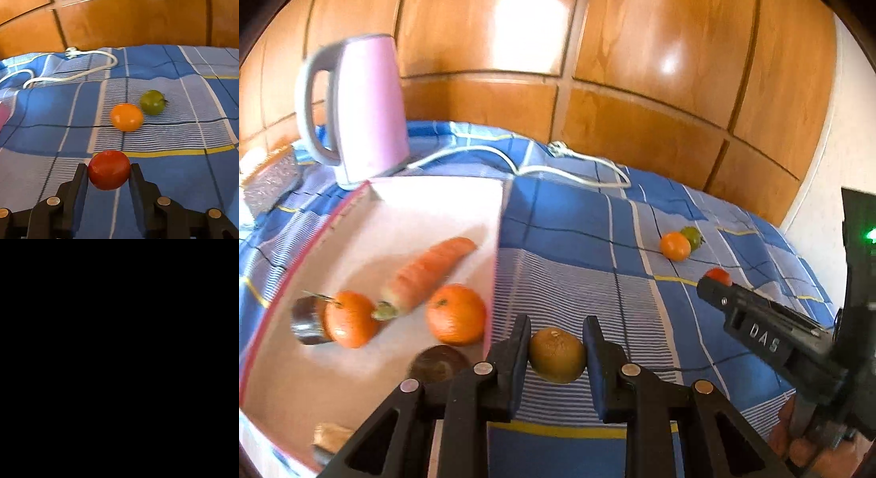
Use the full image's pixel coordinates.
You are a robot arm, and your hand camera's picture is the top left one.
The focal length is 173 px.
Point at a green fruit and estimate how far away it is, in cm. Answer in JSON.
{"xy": [152, 101], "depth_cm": 20.9}
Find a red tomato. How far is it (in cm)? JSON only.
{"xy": [109, 170], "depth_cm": 10.9}
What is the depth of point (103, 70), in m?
0.331
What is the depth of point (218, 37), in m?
0.353
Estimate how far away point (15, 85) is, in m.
0.356
